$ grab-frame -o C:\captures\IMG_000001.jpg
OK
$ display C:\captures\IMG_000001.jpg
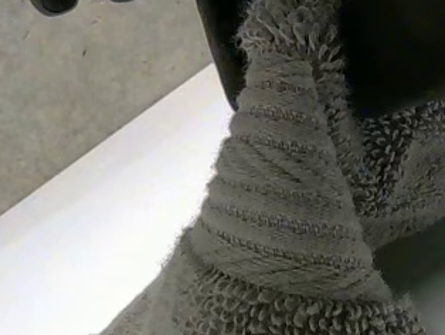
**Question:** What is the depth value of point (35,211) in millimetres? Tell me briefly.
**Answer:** Somewhere near 629 millimetres.

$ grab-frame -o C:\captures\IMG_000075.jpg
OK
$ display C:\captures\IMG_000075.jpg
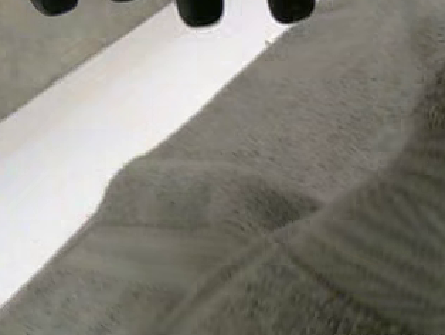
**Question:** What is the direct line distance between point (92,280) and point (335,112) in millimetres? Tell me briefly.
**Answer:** I'd say 152 millimetres.

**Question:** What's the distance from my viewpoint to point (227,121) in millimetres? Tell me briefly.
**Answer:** The depth is 341 millimetres.

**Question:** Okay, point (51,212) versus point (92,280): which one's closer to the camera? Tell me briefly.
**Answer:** Point (92,280) sits closer.

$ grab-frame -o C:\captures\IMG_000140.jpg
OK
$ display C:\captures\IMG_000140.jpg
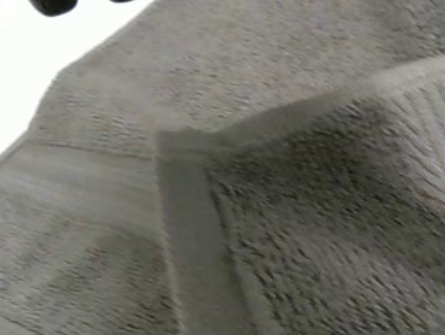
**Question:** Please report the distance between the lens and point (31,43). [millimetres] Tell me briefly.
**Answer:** Maybe 457 millimetres.

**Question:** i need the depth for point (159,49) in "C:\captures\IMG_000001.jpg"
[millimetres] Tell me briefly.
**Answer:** I'd estimate 717 millimetres.

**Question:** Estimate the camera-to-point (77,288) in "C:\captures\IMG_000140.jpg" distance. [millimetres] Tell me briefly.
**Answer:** Somewhere near 230 millimetres.

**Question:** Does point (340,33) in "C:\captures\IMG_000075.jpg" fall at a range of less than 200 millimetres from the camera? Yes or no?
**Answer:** No.

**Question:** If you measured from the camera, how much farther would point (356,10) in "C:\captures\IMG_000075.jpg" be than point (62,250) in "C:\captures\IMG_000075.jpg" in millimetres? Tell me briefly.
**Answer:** That's about 50 millimetres.

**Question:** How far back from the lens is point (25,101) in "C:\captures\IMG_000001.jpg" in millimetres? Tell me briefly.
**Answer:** I'd estimate 684 millimetres.

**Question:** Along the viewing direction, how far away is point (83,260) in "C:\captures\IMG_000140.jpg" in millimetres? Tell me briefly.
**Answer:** 240 millimetres from the camera.

